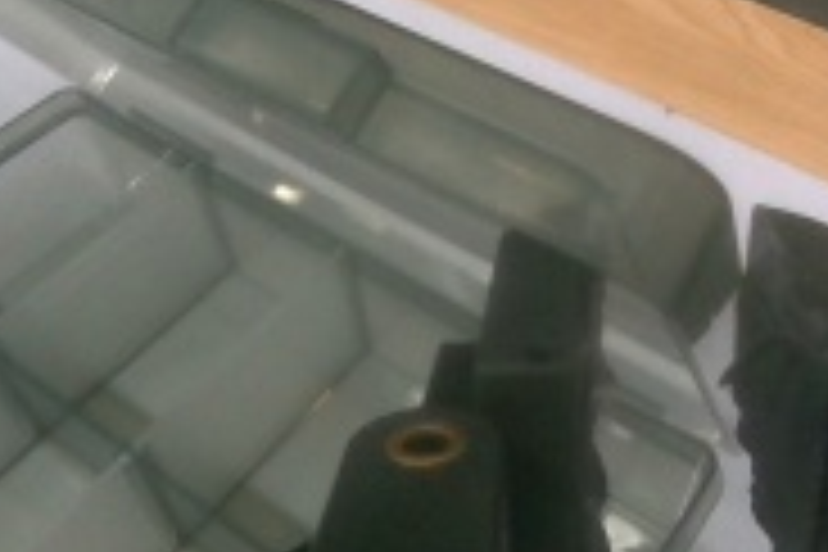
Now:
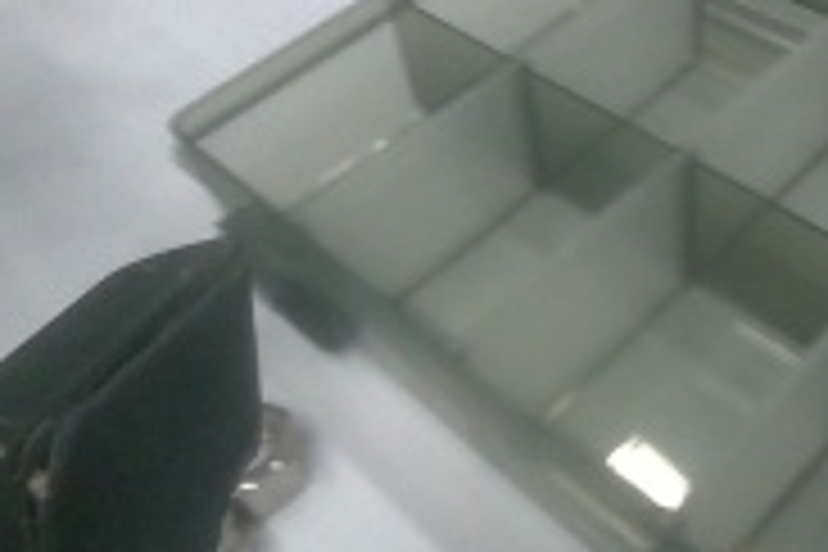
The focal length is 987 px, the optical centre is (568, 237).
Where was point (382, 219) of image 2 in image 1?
out of view
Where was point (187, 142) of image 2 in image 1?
out of view
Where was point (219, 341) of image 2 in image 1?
on the gripper
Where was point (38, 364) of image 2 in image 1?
on the gripper
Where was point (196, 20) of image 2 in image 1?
out of view
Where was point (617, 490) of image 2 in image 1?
out of view
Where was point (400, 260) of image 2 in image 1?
out of view
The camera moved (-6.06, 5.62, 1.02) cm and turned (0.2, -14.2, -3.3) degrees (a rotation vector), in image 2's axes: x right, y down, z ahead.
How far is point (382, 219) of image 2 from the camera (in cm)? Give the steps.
In image 1: out of view, so can't triangulate
Depth by eye ≈ 21.4 cm
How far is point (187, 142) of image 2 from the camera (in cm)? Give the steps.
In image 1: out of view, so can't triangulate
Depth by eye ≈ 21.7 cm
